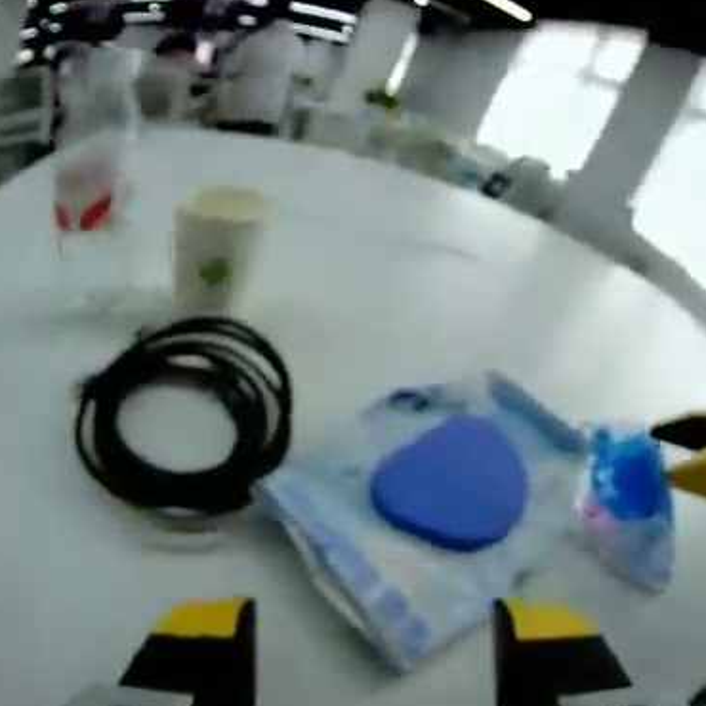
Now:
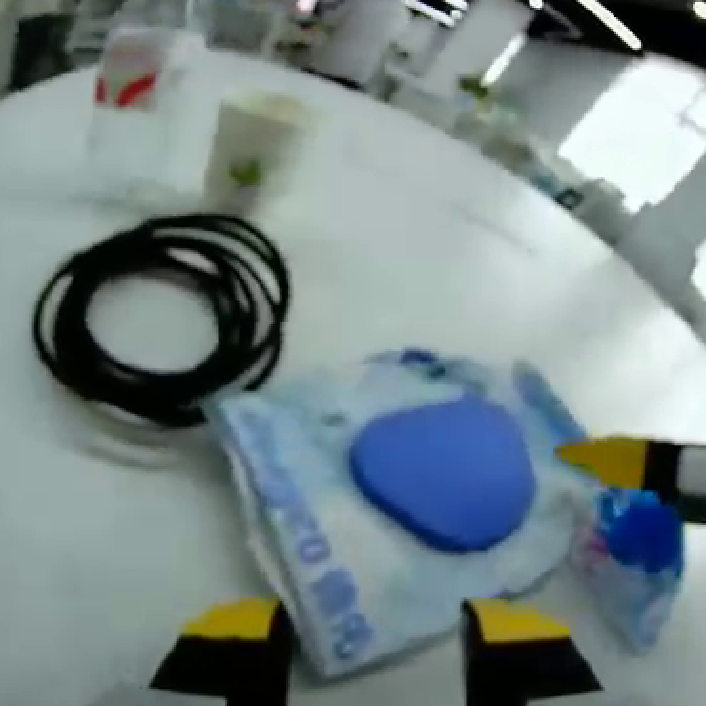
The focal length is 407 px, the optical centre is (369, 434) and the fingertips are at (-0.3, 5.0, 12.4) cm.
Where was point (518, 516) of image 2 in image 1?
[518, 505]
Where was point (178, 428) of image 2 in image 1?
[225, 512]
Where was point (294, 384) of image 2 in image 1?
[310, 451]
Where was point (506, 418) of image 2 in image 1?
[489, 426]
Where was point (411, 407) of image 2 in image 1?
[408, 442]
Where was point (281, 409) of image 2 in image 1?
[306, 474]
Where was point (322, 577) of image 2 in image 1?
[379, 596]
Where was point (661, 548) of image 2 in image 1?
[649, 496]
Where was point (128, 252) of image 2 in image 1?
[135, 368]
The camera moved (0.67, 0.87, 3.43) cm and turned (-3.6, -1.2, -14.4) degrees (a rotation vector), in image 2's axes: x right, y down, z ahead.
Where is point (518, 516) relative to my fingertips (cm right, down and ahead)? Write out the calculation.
In image 1: (518, 505)
Lens distortion: small
Corrected for the turn = (518, 505) rotated by (3.6, 1.2, 14.4) degrees = (507, 515)
Parallax in x = 507 − 518 = -11 px
Pixels from centre = 507 − 369 = 138 px
Depth = (focal length × move right − pixels from centre × move ahead) / parallax = (407 × 0.67 − 138 × 3.43) / (-11) = (272.69 − 473.34) / (-11) = -200.65 / (-11) = 18.2 cm
Right of the camera ≈ 7.1 cm
Down from the camera ≈ 3.9 cm
From the fingertips = (right, down, depth) − fingertips = (7.1, 3.9, 18.2) − (-0.3, 5.0, 12.4) = (7.4, -1.1, 5.8) cm
Between the fingers? no
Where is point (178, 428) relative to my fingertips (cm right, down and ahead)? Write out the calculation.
In image 1: (225, 512)
Lens distortion: too large to triangulate
Depth ≈ 13.5 cm
Right of the camera ≈ -6.9 cm
Down from the camera ≈ -0.2 cm
From the fingertips = (right, down, depth) − fingertips = (-6.9, -0.2, 13.5) − (-0.3, 5.0, 12.4) = (-6.6, -5.2, 1.1) cm
Between the fingers? no
